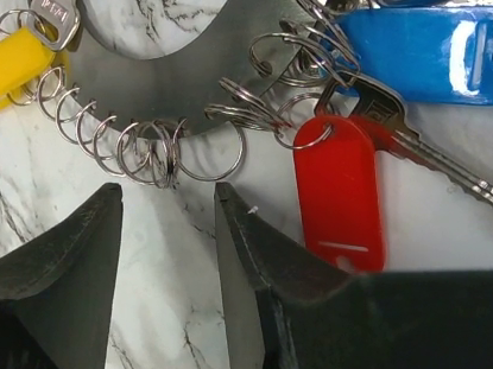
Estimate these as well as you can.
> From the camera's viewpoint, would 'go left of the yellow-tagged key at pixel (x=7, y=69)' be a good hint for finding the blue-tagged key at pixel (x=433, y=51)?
no
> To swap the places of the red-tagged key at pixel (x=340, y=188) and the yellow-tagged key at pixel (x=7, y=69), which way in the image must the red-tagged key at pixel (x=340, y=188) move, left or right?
left
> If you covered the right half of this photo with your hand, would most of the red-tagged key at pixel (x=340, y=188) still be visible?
no
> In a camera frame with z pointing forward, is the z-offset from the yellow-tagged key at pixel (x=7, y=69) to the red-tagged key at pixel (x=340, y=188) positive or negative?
negative
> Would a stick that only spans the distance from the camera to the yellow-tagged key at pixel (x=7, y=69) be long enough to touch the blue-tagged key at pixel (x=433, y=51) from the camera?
yes
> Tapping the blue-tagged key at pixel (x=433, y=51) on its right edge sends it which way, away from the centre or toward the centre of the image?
toward the centre
